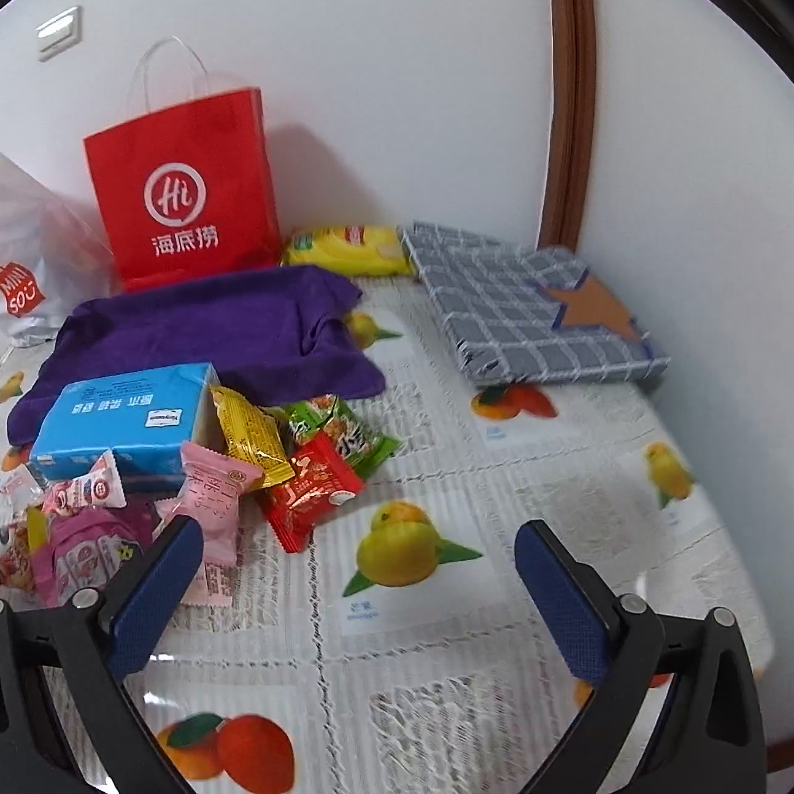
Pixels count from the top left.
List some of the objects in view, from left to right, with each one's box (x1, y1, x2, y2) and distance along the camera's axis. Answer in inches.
1. purple cloth: [7, 266, 385, 445]; 15.1 in
2. blue box: [30, 363, 224, 491]; 9.0 in
3. pink snack packet: [30, 501, 155, 607]; 6.2 in
4. pink snack packet: [42, 450, 127, 516]; 8.2 in
5. red paper bag: [85, 88, 282, 291]; 14.1 in
6. pink snack packet: [153, 497, 236, 607]; 7.8 in
7. pink snack packet: [161, 441, 264, 567]; 8.3 in
8. yellow snack packet: [210, 386, 295, 489]; 9.3 in
9. red snack packet: [260, 431, 364, 553]; 8.7 in
10. yellow snack packet: [283, 226, 412, 277]; 18.4 in
11. green snack packet: [283, 395, 401, 480]; 10.4 in
12. gray plaid cushion: [403, 223, 669, 387]; 15.6 in

